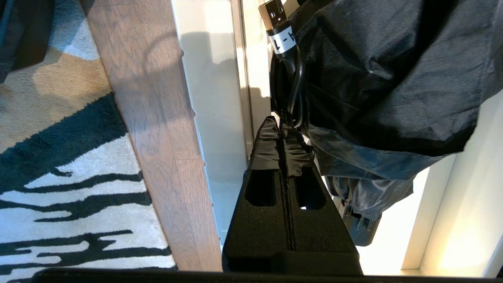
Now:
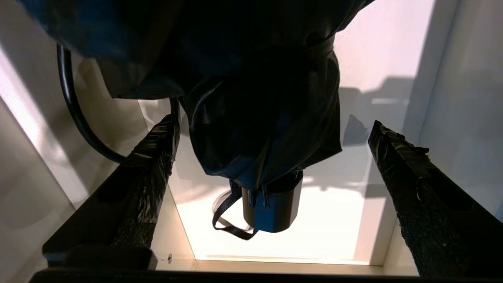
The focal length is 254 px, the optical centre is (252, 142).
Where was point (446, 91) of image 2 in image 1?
[463, 161]
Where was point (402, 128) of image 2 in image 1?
hidden
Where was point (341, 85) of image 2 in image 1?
hidden
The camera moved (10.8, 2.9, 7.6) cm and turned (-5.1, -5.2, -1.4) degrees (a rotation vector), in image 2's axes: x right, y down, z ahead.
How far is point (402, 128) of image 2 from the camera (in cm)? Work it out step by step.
Match in image 1: hidden, so can't triangulate
Depth ≈ 15.7 cm
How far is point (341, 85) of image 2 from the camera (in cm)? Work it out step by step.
Match in image 1: hidden, so can't triangulate
Depth ≈ 14.6 cm
